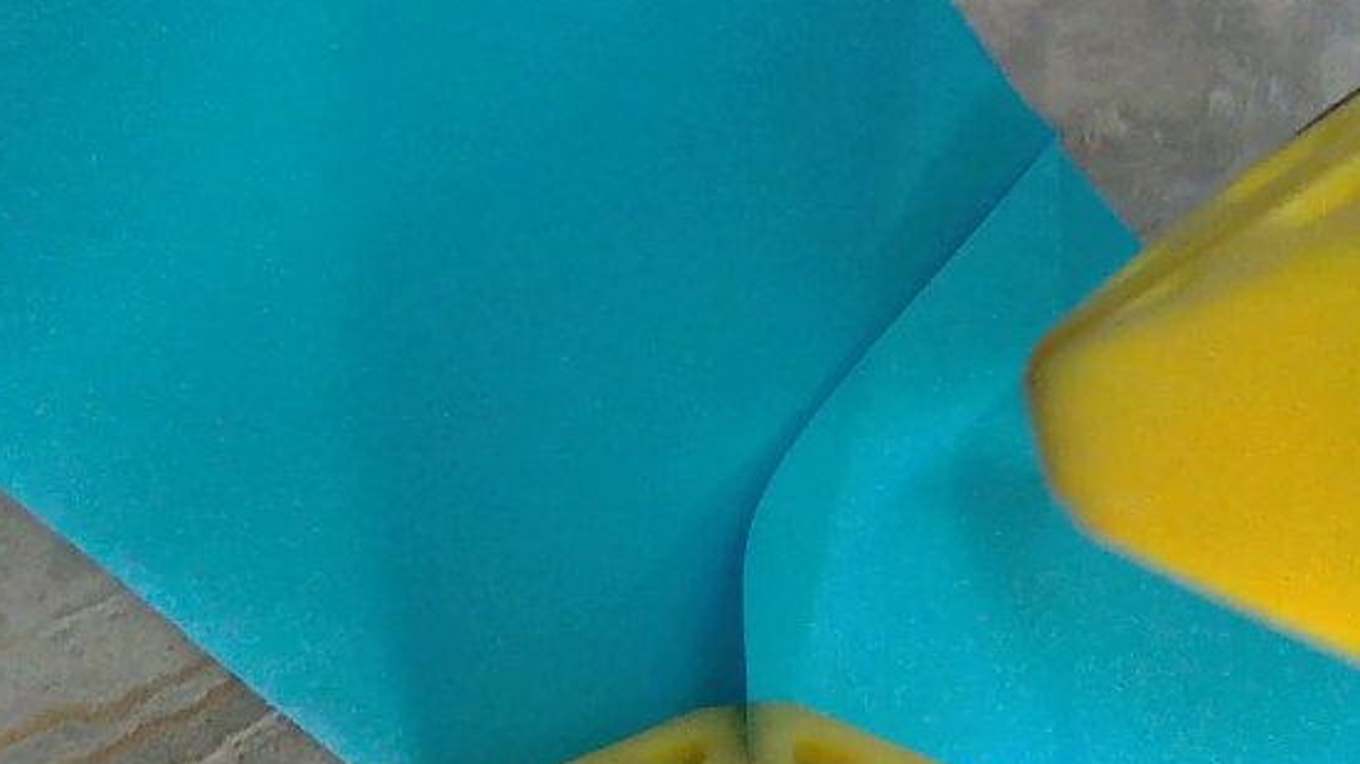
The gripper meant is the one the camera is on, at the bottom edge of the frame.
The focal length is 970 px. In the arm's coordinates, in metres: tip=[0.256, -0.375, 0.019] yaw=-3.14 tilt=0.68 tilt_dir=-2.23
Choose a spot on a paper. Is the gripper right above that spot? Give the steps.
Paper: pixel (425, 250)
Where the gripper would land: (732, 756)
Offset right in the picture ~ -0.030 m
Offset up in the picture ~ 0.047 m
Picture right, in the arm's axes = (cos(yaw), sin(yaw)) = (cos(-3.14), sin(-3.14)) = (-1.000, -0.002)
Picture up, in the arm's axes = (-sin(yaw), cos(yaw)) = (0.002, -1.000)
Move = offset right * picture right + offset up * picture up = -0.030 * (-1.000, -0.002) + 0.047 * (0.002, -1.000) = (0.030, -0.047) m
Target = tip + move = (0.256, -0.375) + (0.030, -0.047) = (0.286, -0.422) m
Length of the move = sqrt(0.030**2 + (-0.047)**2) = 0.056 m
Lined up (within 0.02 m)? 0.056 >= 0.02, so no
